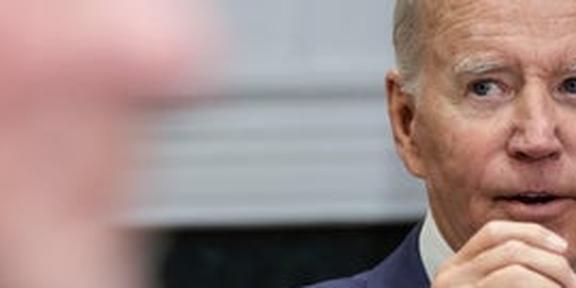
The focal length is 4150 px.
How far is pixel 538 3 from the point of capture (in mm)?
4878

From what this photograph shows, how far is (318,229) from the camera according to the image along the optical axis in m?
9.06

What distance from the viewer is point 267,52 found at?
893 cm

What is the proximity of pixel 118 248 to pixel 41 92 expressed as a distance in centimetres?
7

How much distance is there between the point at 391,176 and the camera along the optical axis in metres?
8.97

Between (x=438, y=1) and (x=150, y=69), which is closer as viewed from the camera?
(x=150, y=69)

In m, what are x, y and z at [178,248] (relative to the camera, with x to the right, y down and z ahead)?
(-0.24, 0.22, 8.89)

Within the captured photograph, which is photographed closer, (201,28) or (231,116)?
(201,28)

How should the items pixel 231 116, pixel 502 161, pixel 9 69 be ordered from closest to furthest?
pixel 9 69 → pixel 502 161 → pixel 231 116

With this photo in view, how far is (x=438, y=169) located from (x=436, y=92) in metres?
0.10

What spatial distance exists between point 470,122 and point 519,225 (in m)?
0.53

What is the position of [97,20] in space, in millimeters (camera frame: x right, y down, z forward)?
(-36, -23, 778)

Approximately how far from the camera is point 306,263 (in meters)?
9.03

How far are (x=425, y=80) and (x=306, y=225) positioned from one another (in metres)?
4.03

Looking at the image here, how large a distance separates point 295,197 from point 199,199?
0.87 ft

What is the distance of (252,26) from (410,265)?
386 cm

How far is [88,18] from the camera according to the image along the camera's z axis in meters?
0.78

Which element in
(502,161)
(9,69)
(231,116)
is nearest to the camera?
(9,69)

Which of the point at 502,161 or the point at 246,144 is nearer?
the point at 502,161

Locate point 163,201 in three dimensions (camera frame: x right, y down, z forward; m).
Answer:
(-0.26, 0.12, 8.63)

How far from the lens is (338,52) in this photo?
29.5ft

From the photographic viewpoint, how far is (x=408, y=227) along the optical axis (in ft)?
29.7

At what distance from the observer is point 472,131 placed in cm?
485
